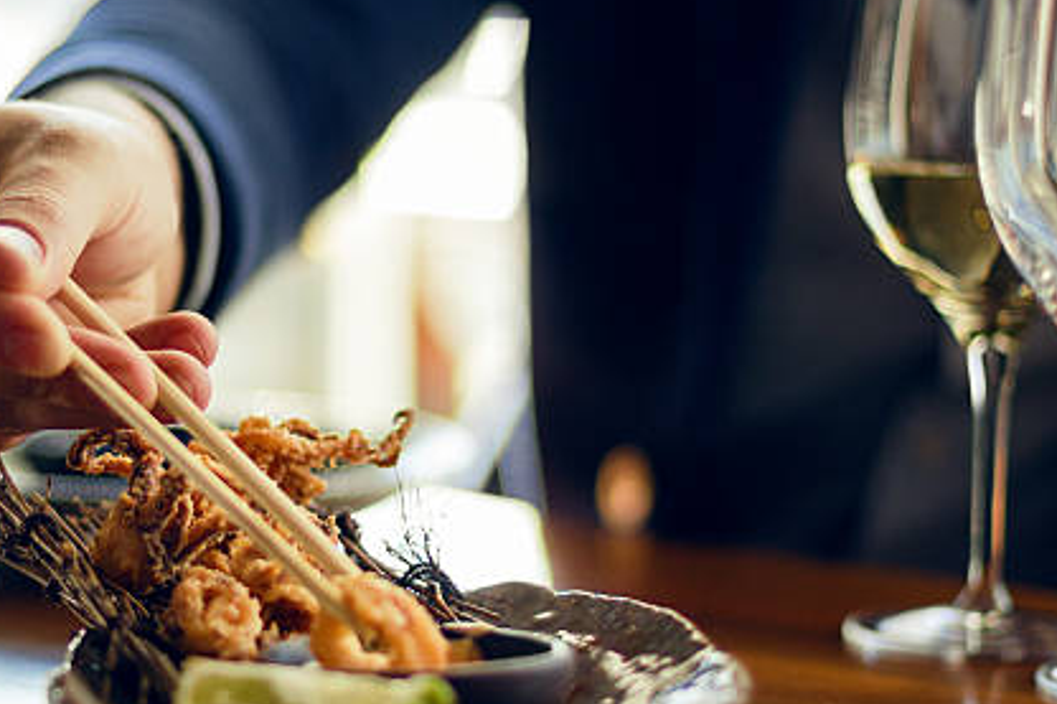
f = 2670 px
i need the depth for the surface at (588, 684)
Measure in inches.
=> About 25.1 in
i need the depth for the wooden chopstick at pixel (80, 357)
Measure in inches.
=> About 27.0 in
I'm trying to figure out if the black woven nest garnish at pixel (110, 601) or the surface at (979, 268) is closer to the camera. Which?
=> The black woven nest garnish at pixel (110, 601)
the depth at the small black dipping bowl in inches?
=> About 23.2 in
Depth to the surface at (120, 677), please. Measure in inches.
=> About 24.3 in
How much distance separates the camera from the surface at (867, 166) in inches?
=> About 34.6 in
